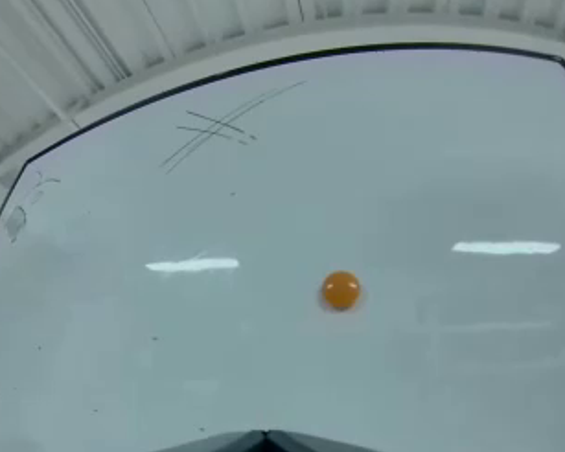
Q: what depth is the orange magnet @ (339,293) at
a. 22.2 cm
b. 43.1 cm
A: a
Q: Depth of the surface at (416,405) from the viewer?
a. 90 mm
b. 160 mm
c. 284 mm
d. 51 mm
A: b
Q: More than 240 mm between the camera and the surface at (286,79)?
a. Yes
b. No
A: a
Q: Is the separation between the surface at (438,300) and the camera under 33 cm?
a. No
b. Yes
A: b
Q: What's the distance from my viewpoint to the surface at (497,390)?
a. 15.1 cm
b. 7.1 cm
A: a
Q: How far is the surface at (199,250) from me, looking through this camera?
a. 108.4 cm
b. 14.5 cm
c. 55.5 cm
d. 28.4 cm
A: d
